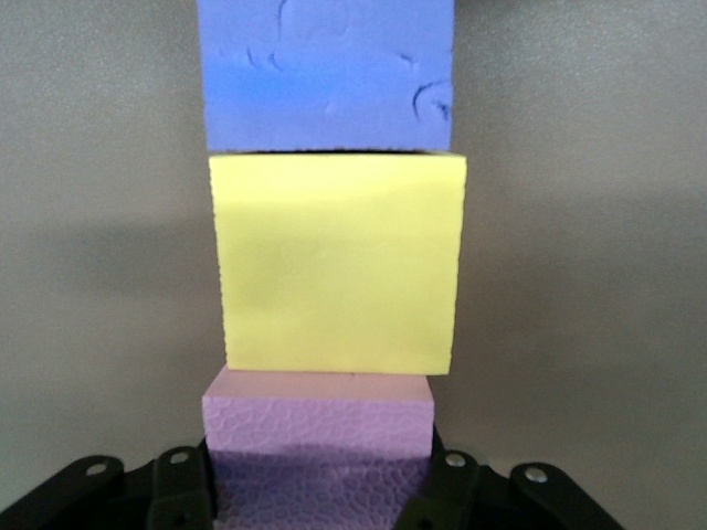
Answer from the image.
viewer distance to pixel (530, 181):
15.9 cm
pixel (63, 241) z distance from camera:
17.5 cm
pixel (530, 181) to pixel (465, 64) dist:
4.8 cm
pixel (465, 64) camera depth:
14.8 cm
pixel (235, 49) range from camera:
9.7 cm
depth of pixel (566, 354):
17.9 cm
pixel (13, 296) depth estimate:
18.3 cm
